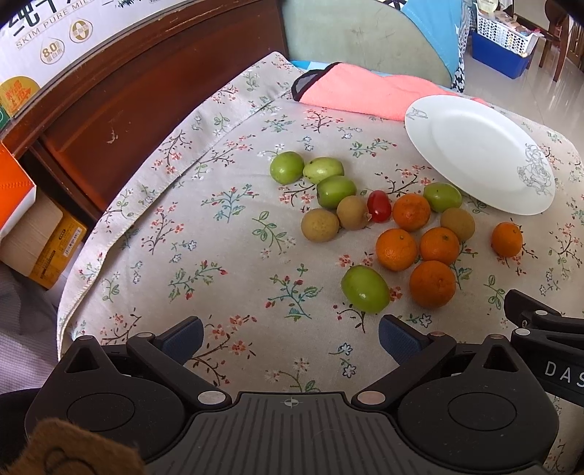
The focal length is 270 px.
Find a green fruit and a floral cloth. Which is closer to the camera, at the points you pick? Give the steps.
Green fruit: pixel (365, 289), depth ≈ 17.3 cm
Floral cloth: pixel (201, 235), depth ≈ 24.4 cm
Compare the depths: 17.3 < 24.4
Closer: green fruit
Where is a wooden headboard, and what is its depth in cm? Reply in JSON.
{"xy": [92, 127], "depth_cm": 20.8}
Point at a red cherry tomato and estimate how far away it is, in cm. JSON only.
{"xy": [378, 201], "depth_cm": 21.4}
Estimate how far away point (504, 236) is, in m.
0.176
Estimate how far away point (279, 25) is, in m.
0.375
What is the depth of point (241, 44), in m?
0.329
